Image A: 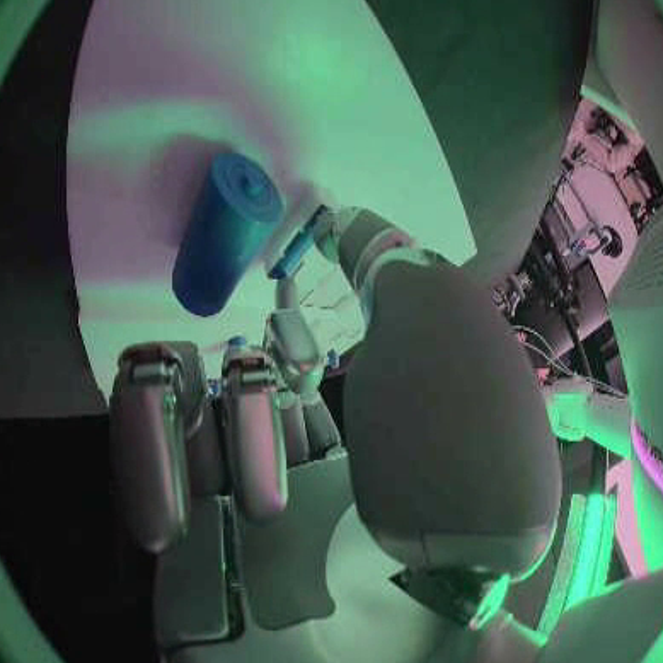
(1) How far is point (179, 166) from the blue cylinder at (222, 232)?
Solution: Around 3.5 cm.
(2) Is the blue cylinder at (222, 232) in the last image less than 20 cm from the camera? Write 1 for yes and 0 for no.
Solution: 1
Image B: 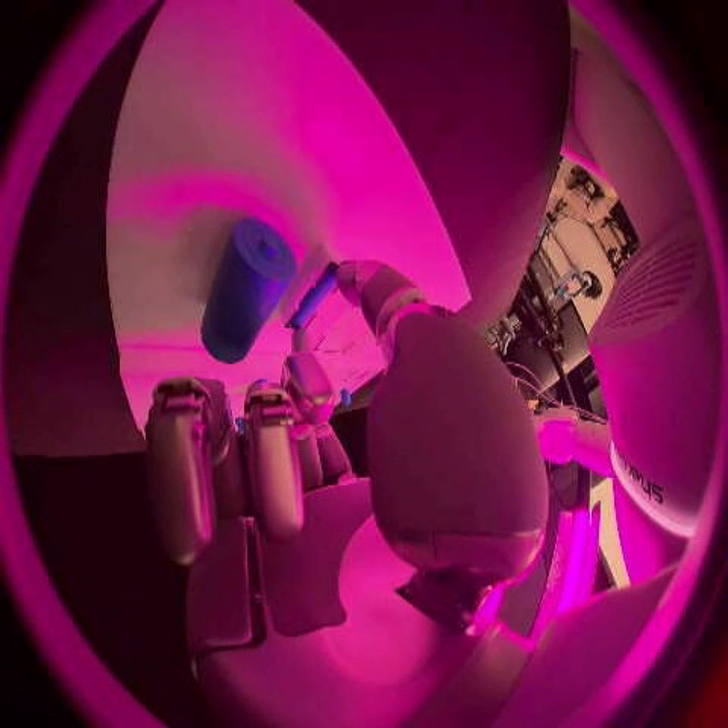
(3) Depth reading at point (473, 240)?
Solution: Around 18.0 cm.
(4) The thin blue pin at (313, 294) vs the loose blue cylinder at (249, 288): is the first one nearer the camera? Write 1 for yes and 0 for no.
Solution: 0
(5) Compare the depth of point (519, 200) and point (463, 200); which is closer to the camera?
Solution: Point (463, 200).
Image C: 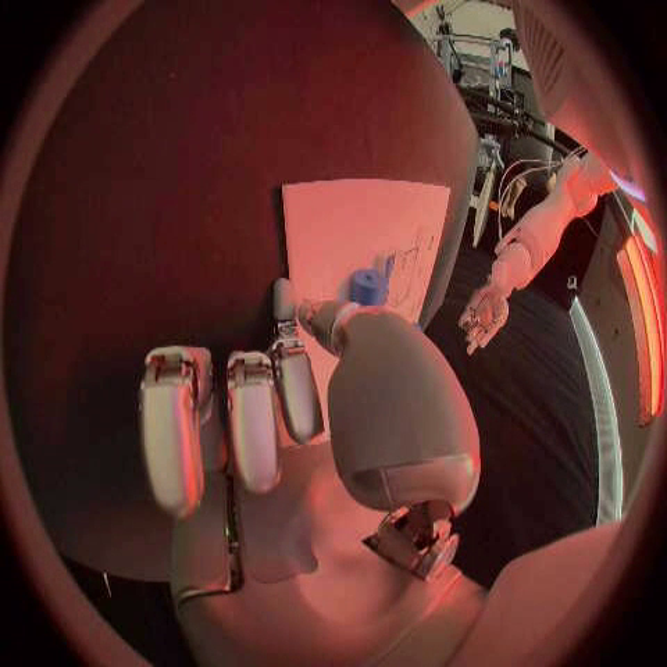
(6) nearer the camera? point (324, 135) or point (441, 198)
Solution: Point (324, 135).
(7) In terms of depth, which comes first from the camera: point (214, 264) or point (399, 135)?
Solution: Point (214, 264).
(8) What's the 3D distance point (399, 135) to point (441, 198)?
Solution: Around 15.7 cm.
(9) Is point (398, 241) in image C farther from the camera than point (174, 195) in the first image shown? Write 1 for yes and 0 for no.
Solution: 1
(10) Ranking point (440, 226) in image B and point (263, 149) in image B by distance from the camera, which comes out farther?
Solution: Point (440, 226) in image B.
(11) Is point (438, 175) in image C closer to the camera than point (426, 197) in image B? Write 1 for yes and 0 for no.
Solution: 0
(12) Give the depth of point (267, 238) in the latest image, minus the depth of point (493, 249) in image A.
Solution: -20.4 cm.
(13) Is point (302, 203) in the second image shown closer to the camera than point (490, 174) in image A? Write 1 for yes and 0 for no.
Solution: 1
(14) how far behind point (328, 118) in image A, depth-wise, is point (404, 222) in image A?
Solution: Around 8.3 cm.
